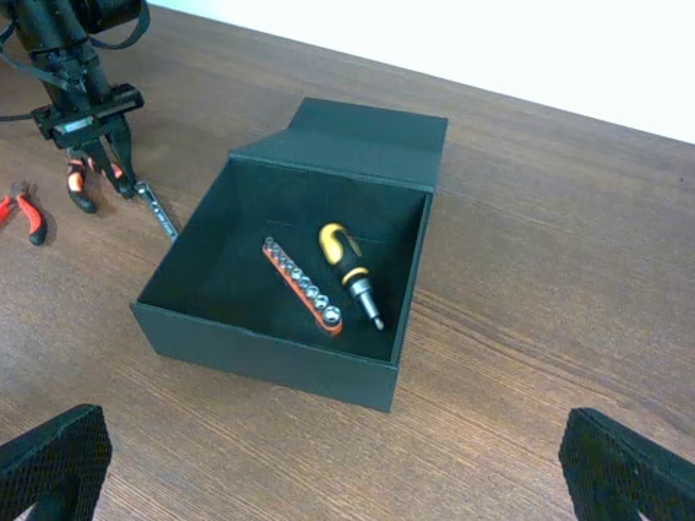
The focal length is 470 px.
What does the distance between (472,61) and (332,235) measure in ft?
1.301

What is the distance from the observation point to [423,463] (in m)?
0.353

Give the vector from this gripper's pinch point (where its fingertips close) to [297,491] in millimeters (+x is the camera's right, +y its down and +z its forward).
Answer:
(-33, 132, 242)

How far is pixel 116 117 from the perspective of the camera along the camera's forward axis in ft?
1.527

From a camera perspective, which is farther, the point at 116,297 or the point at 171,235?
the point at 171,235

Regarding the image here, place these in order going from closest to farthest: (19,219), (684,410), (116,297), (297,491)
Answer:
1. (297,491)
2. (684,410)
3. (116,297)
4. (19,219)

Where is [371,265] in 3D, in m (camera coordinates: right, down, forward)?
(0.023, 0.005, 0.470)

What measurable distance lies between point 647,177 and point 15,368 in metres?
0.701

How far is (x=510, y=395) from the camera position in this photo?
1.279 feet

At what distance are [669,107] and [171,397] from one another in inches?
26.71

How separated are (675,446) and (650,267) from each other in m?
0.189

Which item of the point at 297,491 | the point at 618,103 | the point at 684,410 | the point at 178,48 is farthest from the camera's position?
the point at 178,48

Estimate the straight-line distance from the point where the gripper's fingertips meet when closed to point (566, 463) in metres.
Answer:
0.048

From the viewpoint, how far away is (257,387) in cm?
38.7

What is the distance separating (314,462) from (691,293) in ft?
1.298

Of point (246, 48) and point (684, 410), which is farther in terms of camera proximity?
point (246, 48)

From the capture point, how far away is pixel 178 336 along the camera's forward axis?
1.179 ft

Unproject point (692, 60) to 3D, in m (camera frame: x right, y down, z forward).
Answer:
(0.412, -0.239, 0.566)

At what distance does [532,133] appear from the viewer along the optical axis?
62.6cm

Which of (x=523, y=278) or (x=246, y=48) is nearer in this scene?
(x=523, y=278)

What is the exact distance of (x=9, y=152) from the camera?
0.576 meters

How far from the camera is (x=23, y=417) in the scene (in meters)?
0.364

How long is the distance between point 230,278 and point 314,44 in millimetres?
498

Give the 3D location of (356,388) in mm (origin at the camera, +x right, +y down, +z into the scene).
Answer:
(7, 97, 355)

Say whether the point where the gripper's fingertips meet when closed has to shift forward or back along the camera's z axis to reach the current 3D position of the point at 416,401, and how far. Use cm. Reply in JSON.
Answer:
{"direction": "forward", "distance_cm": 28.8}

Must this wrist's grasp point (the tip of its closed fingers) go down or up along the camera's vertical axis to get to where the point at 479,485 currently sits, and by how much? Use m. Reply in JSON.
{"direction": "down", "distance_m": 0.130}

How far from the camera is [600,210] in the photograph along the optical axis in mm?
535
